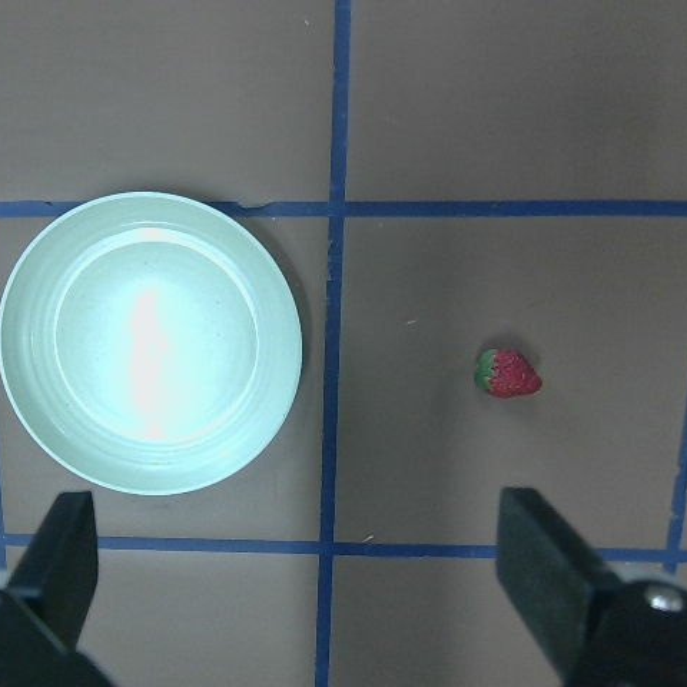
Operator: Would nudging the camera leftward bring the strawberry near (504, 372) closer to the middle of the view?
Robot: No.
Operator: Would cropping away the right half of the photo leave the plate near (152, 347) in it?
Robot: Yes.
